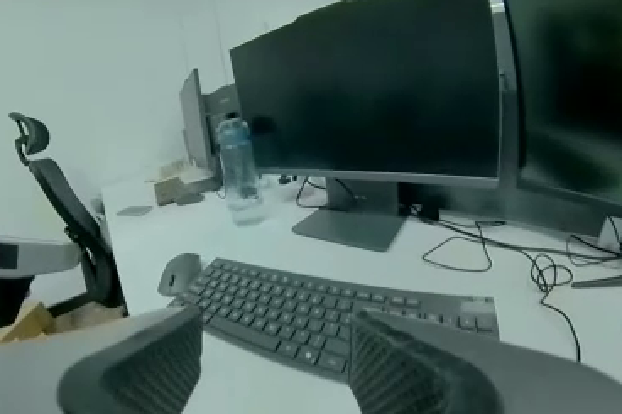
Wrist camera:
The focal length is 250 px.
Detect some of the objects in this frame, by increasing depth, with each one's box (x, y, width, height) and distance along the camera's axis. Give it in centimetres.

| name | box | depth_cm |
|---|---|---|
| black keyboard | [174, 259, 323, 121] | 29.0 |
| black computer mouse | [157, 253, 44, 43] | 41.2 |
| clear blue water bottle | [218, 118, 47, 108] | 59.7 |
| black computer monitor | [179, 69, 36, 102] | 84.8 |
| black office chair | [10, 112, 113, 194] | 88.5 |

